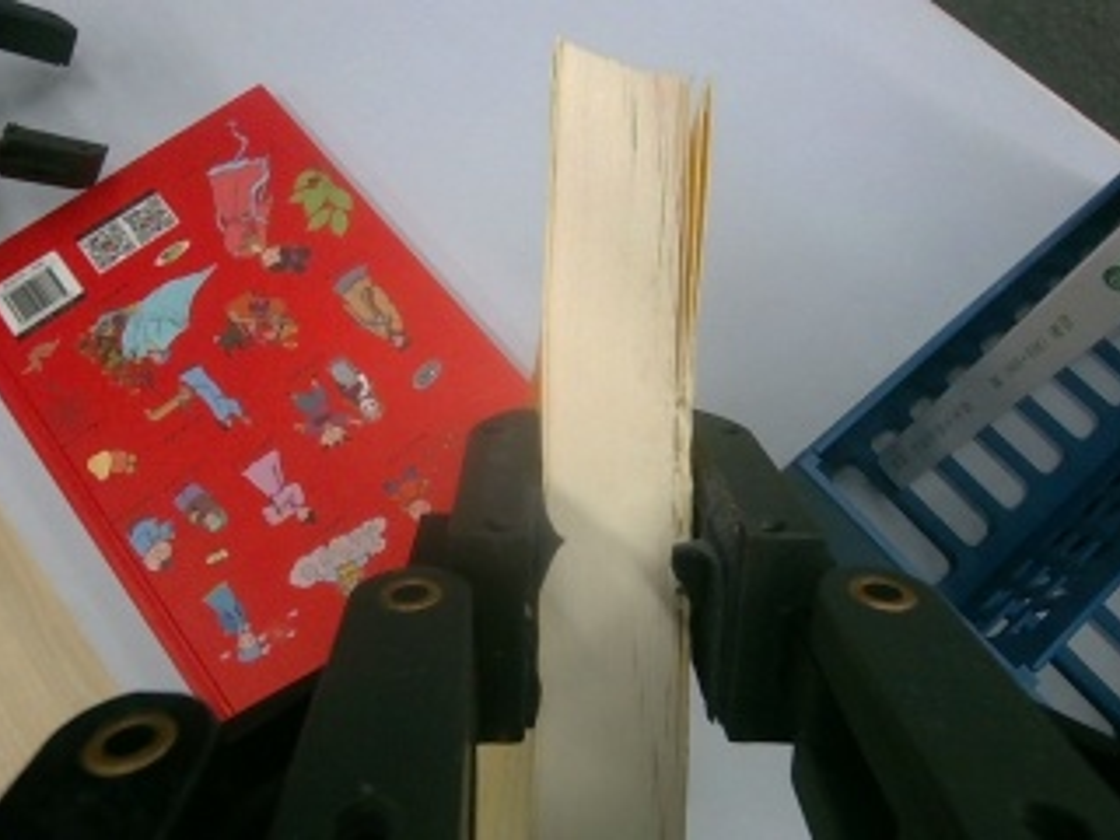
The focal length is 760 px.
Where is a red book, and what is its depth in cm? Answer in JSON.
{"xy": [243, 369], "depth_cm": 32.1}
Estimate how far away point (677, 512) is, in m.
0.089
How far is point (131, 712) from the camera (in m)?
0.059
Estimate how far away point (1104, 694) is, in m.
0.286
